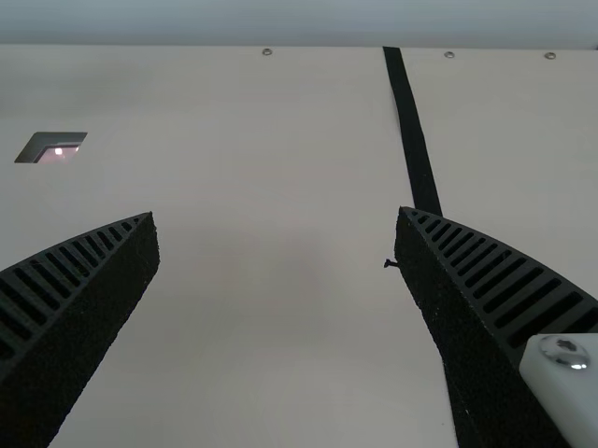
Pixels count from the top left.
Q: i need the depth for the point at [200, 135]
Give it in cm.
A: 41.1
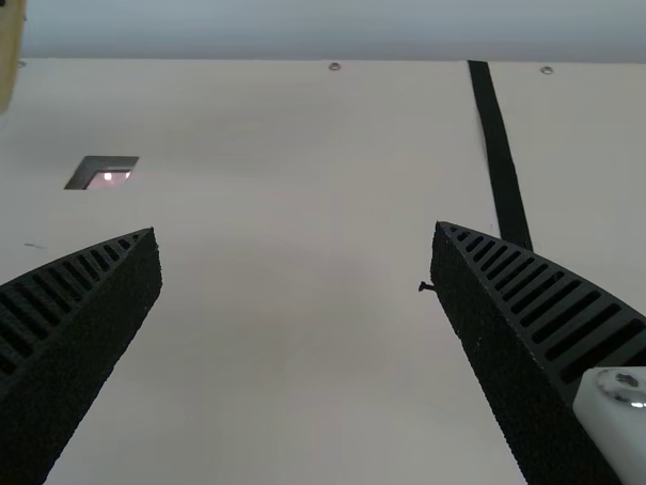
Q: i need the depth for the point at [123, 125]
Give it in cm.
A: 47.5
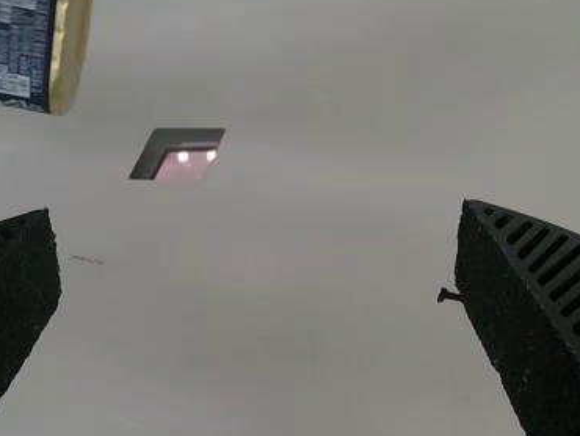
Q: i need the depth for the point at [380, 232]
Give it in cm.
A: 36.0
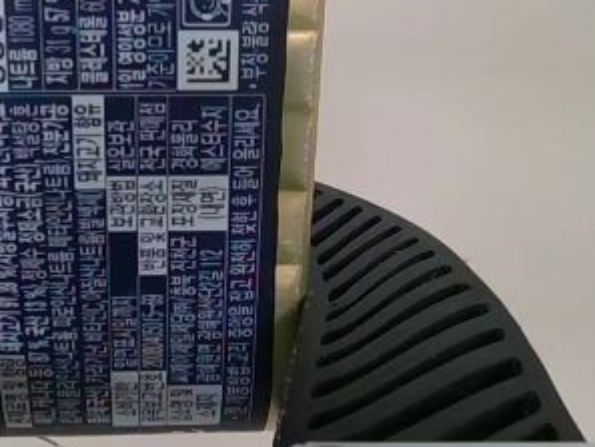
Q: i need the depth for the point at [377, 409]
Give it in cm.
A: 8.1
